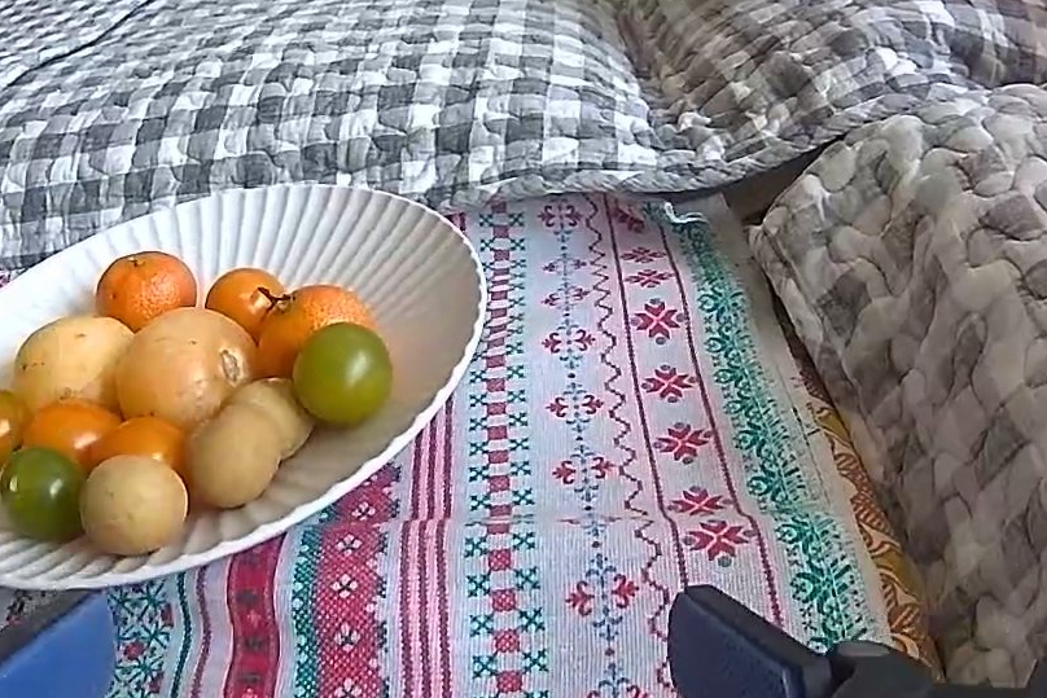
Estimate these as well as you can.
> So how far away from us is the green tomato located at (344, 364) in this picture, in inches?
10.7 in.
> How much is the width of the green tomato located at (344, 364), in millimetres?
28 mm.
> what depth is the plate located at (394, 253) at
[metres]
0.345 m.
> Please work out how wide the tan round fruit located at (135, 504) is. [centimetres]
2.8 cm.
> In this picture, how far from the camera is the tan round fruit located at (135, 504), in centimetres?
23.4 cm.
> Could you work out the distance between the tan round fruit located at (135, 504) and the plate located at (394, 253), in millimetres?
149 mm.
